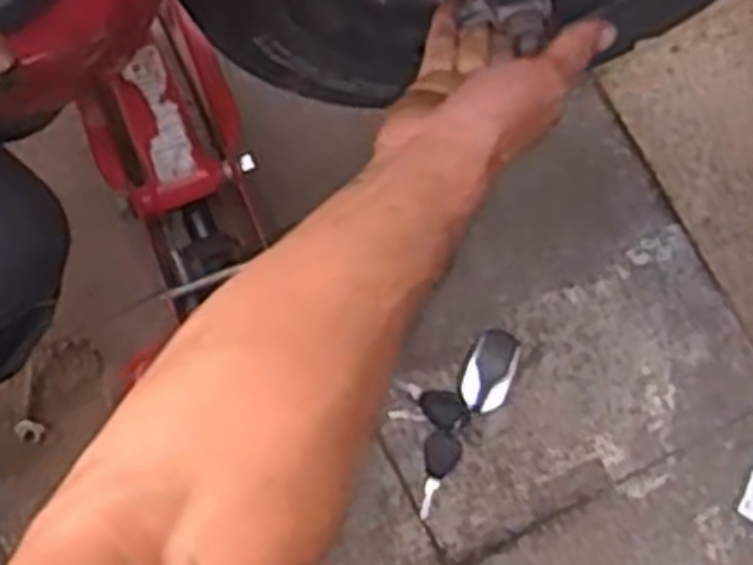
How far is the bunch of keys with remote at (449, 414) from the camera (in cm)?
82.4
